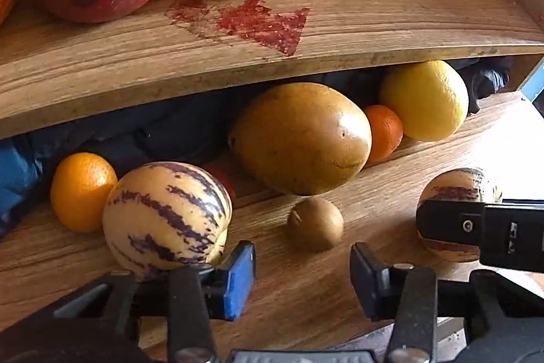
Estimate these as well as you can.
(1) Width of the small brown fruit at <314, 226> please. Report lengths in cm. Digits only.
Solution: 2.7
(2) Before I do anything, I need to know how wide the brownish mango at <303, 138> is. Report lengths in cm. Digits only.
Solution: 5.9
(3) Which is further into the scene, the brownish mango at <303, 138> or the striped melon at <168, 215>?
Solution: brownish mango
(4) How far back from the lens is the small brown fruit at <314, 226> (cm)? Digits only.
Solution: 17.2
